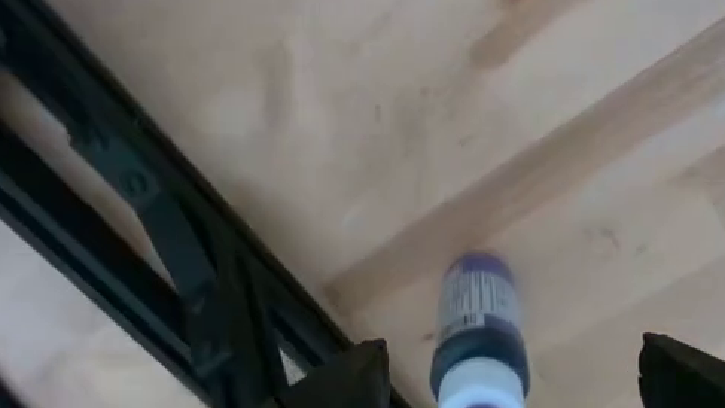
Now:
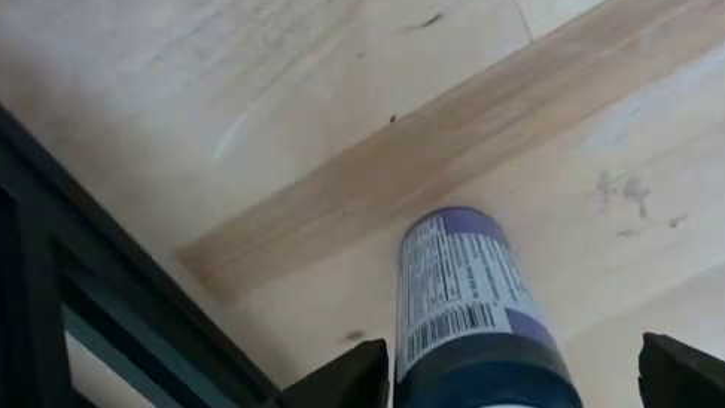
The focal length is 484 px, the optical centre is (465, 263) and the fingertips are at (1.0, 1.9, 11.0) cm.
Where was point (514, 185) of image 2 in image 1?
[523, 234]
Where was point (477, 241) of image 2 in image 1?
[479, 276]
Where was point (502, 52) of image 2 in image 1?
[509, 154]
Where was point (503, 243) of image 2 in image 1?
[502, 274]
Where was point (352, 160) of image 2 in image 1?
[418, 226]
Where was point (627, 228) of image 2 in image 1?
[606, 255]
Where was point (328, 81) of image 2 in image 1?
[403, 182]
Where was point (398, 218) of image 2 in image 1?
[446, 260]
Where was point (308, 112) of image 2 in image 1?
[393, 200]
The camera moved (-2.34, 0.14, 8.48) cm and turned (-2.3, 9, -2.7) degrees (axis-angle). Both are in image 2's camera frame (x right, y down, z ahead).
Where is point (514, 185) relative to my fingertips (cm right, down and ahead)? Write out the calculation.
Match in image 1: (523, 234)
Lens distortion: small
With the camera's turn undone = (523, 234) rotated by (2.3, -9, 2.7) degrees = (449, 216)
Parallax in x = 449 - 514 = -65 px
Pixels from centre = 449 - 465 = -16 px
Depth = (focal length · move right - pixels from centre · move ahead) / parallax = (484 · (-2.34) - (-16) · 8.48) / (-65) = (-1132.56 - (-135.68)) / (-65) = -996.88 / (-65) = 15.3 cm
Right of the camera = (x - centre x) · depth / focal length = (514 - 465) · 15.3 / 484 = 1.5 cm
Down from the camera = (y - centre y) · depth / focal length = (185 - 263) · 15.3 / 484 = -2.5 cm
Offset = (right, down, depth) - fingertips = (1.5, -2.5, 15.3) - (1.0, 1.9, 11.0) = (0.5, -4.4, 4.3) cm
Between the fingers? no
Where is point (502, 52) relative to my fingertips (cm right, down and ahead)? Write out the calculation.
Match in image 1: (509, 154)
Lens distortion: small
With the camera's turn undone = (509, 154) rotated by (2.3, -9, 2.7) degrees = (438, 134)
Parallax in y = 134 - 52 = 82 px
Pixels from centre = 134 - 263 = -129 px
Depth = (focal length · move down - pixels from centre · move ahead) / parallax = (484 · 0.14 - (-129) · 8.48) / 82 = (67.76 - (-1093.92)) / 82 = 1161.68 / 82 = 14.2 cm
Right of the camera = (x - centre x) · depth / focal length = (502 - 465) · 14.2 / 484 = 1.1 cm
Down from the camera = (y - centre y) · depth / focal length = (52 - 263) · 14.2 / 484 = -6.2 cm
Offset = (right, down, depth) - fingertips = (1.1, -6.2, 14.2) - (1.0, 1.9, 11.0) = (0.1, -8.1, 3.2) cm
Between the fingers? no
